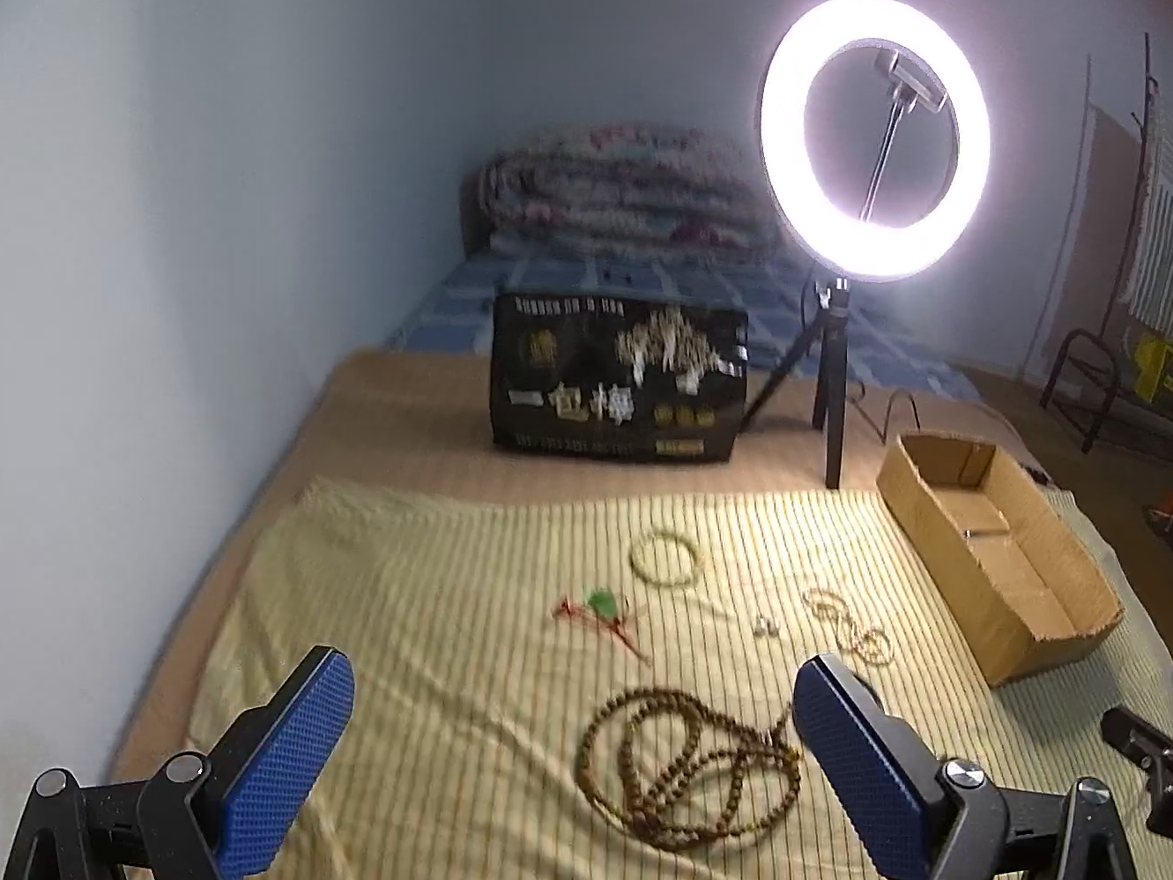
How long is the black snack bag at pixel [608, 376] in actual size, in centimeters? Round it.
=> 23 cm.
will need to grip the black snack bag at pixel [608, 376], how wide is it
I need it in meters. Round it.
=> 0.15 m.
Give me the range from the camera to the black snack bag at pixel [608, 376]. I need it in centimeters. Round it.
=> 48 cm.
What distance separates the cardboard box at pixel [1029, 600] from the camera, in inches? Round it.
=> 14 in.
